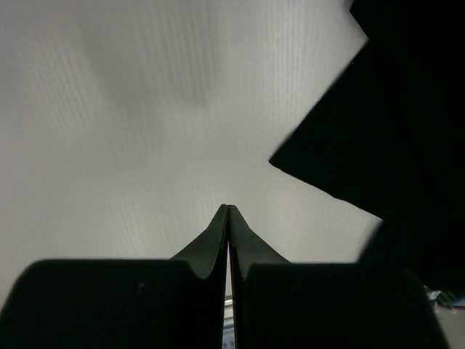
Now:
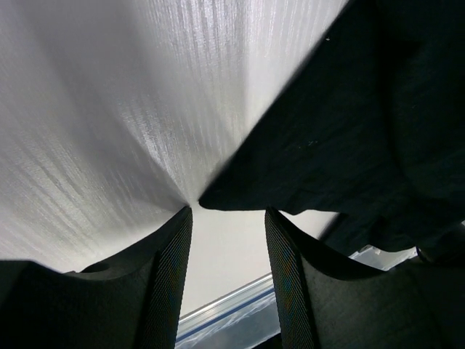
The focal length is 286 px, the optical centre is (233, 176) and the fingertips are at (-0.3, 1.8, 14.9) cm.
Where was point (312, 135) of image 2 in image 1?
[347, 130]
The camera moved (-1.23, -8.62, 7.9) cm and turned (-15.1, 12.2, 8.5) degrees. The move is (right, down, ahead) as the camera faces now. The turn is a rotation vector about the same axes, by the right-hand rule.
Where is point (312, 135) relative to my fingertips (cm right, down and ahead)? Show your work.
Same point in image 1: (347, 130)
Lens distortion: small
Corrected for the turn = (347, 130) rotated by (15.1, -12.2, -8.5) degrees = (274, 40)
Disparity in y = 40 - 135 = -95 px
Pixels from centre = 40 - 176 = -136 px
Depth = (focal length * move down - pixels from centre * move ahead) / disparity = (286 * (-8.62) - (-136) * 7.9) / (-95) = (-2465.32 - (-1074.4)) / (-95) = -1390.92 / (-95) = 14.6 cm
Right of the camera = (x - centre x) * depth / focal length = (312 - 233) * 14.6 / 286 = 4.0 cm
Down from the camera = (y - centre y) * depth / focal length = (135 - 176) * 14.6 / 286 = -2.1 cm
From the fingertips = (right, down, depth) - fingertips = (4.0, -2.1, 14.6) - (-0.3, 1.8, 14.9) = (4.3, -3.9, -0.3) cm
If I closed now, would that point be between the fingertips? no
